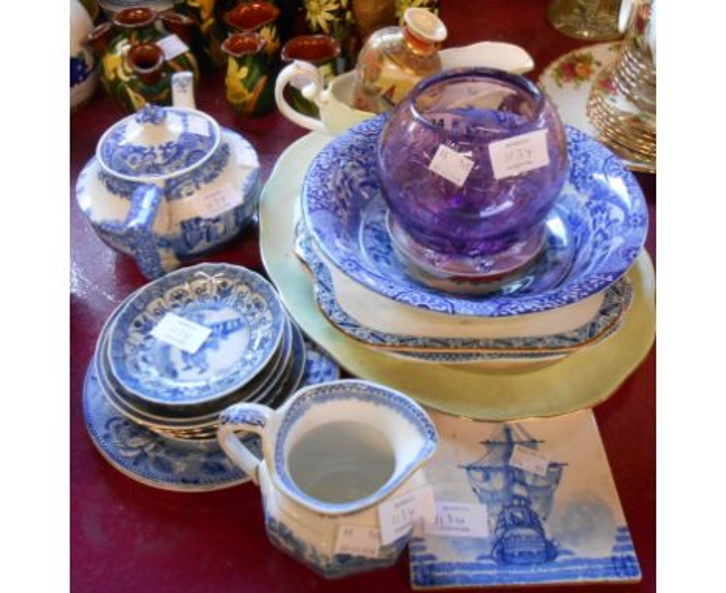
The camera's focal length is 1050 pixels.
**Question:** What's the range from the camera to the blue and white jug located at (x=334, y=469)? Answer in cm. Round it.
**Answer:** I'd estimate 65 cm.

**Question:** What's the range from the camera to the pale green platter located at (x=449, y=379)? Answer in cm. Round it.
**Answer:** I'd estimate 71 cm.

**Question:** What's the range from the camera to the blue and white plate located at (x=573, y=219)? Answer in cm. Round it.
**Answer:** I'd estimate 75 cm.

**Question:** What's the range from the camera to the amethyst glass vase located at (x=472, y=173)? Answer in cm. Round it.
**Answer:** I'd estimate 71 cm.

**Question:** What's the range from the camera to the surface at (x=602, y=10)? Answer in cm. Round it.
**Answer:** I'd estimate 110 cm.

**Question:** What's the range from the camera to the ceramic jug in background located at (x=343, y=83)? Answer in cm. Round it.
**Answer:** I'd estimate 88 cm.

